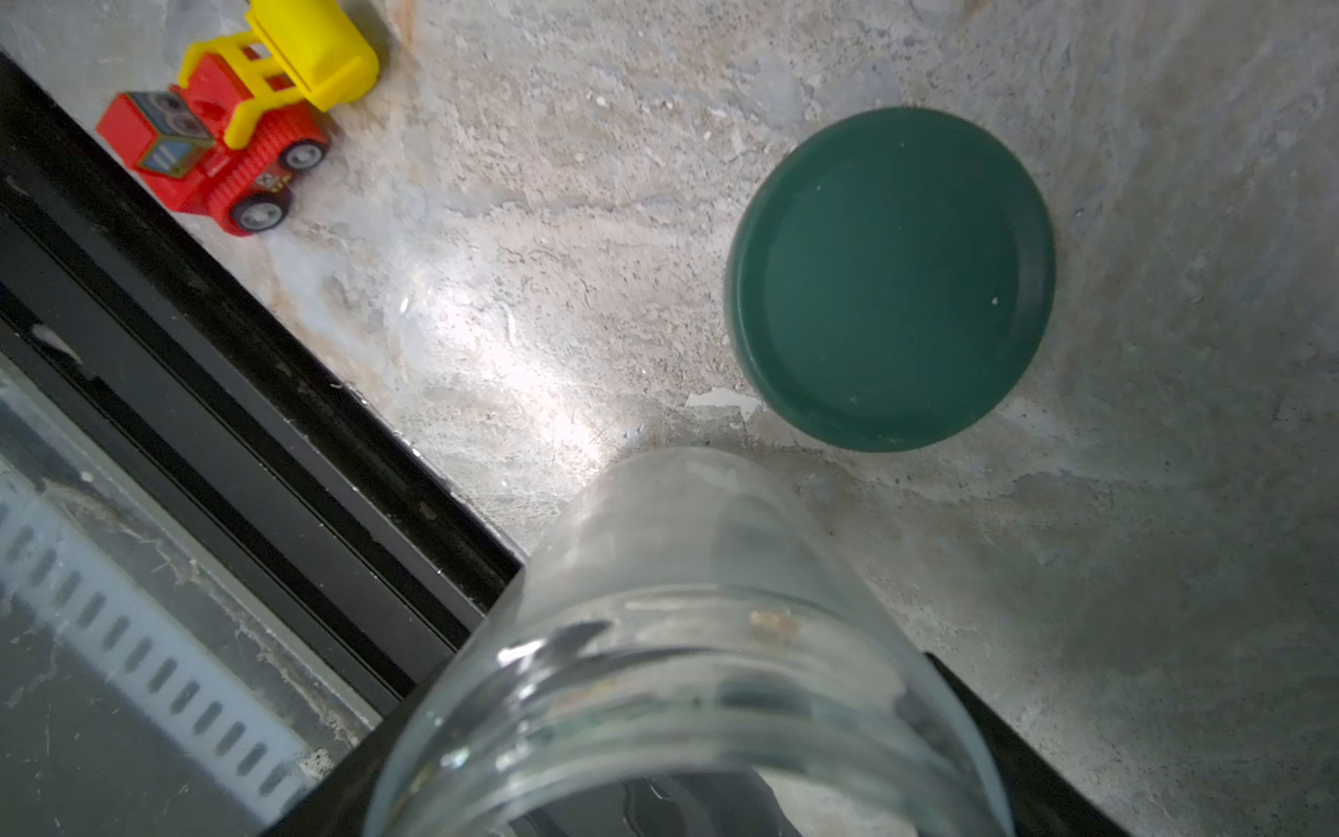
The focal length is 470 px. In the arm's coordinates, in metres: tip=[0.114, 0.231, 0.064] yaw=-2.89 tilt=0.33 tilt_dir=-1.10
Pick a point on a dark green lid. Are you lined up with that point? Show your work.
Dark green lid: pixel (890, 271)
Going straight down, the gripper lands at: (698, 548)
Offset right in the image ≈ 0.051 m
Offset up in the image ≈ 0.081 m
Image right, in the arm's axes = (cos(yaw), sin(yaw)) = (cos(-2.89), sin(-2.89)) = (-0.969, -0.249)
Image up, in the arm's axes = (-sin(yaw), cos(yaw)) = (0.249, -0.969)
Move = offset right · image right + offset up · image up = 0.051 · (-0.969, -0.249) + 0.081 · (0.249, -0.969) = (-0.029, -0.091) m
New position = tip + move = (0.114, 0.231) + (-0.029, -0.091) = (0.085, 0.140) m
Length of the move = √((-0.029)² + (-0.091)²) = 0.096 m
Lined up (within 0.02 m)? 0.096 ≥ 0.02, so no
